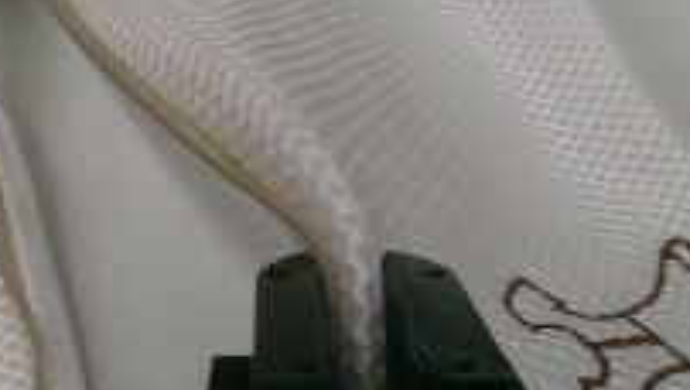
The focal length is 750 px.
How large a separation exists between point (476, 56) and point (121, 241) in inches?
4.96

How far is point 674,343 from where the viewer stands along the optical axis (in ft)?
0.641

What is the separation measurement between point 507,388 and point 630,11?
22.9cm

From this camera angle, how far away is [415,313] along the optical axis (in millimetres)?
88

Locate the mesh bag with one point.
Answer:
(592,111)

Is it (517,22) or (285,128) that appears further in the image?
(517,22)

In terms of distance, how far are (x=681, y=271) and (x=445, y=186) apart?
69 millimetres

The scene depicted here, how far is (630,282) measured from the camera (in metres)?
0.205

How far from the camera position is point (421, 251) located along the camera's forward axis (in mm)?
192

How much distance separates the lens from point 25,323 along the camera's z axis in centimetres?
16.2

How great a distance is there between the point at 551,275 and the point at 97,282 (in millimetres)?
119

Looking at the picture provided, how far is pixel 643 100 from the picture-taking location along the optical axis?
23.8cm

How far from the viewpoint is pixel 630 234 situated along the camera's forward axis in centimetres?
21.4

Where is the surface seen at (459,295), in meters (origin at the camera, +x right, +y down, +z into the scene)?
(0.014, 0.013, 0.092)

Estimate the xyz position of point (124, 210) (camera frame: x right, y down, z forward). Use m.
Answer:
(-0.058, 0.004, 0.192)

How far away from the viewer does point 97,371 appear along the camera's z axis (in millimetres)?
168

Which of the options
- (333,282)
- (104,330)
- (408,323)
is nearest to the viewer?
(408,323)

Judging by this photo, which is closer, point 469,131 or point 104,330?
point 104,330
